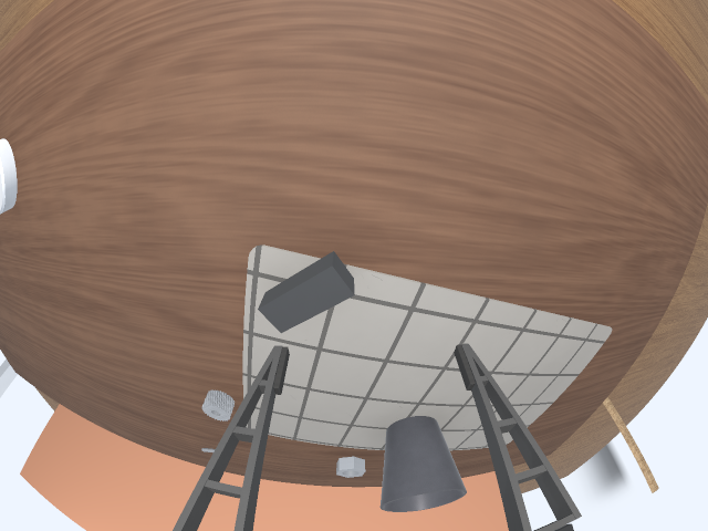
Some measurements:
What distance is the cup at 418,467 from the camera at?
21.5 cm
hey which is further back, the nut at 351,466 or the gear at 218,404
the nut
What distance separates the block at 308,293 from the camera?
17.3 cm
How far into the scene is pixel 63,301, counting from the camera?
20.8 cm
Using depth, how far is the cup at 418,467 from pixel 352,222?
23.4 cm
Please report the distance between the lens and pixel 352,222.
17.6 cm
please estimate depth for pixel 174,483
49.7 cm
